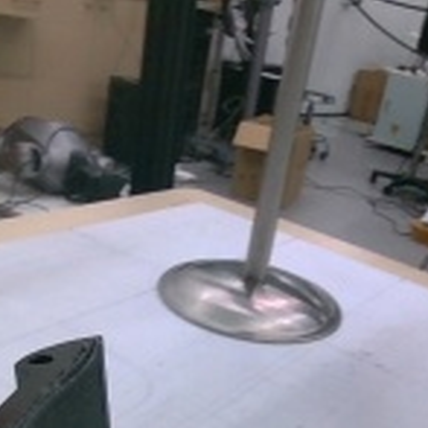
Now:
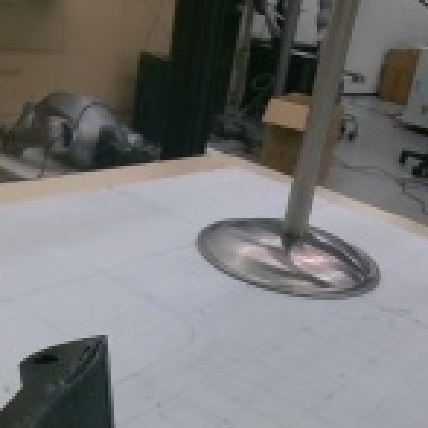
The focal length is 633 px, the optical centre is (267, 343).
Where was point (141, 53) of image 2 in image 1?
[111, 77]
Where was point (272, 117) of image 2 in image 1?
[243, 140]
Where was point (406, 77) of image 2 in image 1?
[375, 97]
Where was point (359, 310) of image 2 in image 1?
[319, 354]
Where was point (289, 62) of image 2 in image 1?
[260, 84]
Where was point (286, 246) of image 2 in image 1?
[248, 289]
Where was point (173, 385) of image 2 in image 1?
out of view
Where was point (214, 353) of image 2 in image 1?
[171, 409]
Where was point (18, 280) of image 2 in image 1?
out of view
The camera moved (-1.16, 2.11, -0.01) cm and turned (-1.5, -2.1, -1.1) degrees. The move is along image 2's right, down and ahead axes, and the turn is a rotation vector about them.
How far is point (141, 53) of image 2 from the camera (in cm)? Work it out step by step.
Same point in image 1: (111, 77)
Lens distortion: small
With the camera's turn undone = (111, 77) rotated by (1.5, 2.1, 1.1) degrees = (139, 57)
Parallax in y = 57 − 53 = 4 px, too small to triangulate
Depth ≈ 303.3 cm
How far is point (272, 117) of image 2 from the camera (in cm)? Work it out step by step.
Same point in image 1: (243, 140)
Lens distortion: small
With the camera's turn undone = (243, 140) rotated by (1.5, 2.1, 1.1) degrees = (270, 121)
Parallax in y = 121 − 117 = 4 px, too small to triangulate
Depth ≈ 288.8 cm
